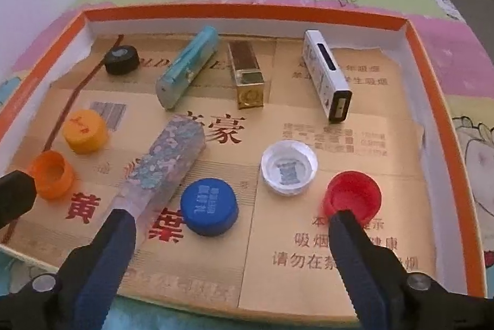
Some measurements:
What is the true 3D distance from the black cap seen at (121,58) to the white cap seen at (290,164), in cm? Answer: ~16cm.
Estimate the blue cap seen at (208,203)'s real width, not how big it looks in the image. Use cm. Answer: ~3cm.
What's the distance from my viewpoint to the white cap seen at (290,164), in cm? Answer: ~18cm.
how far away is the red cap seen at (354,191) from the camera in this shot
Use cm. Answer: ~17cm.
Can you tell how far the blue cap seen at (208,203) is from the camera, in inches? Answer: ~7in.
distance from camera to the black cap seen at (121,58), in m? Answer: ~0.26m.
